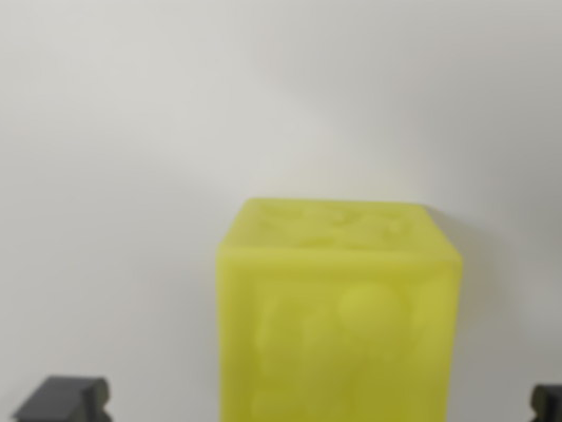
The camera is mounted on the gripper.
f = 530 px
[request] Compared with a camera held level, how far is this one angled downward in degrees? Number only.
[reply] 78
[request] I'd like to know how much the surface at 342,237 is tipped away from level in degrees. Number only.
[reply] 87
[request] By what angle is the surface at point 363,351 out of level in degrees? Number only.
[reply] 3
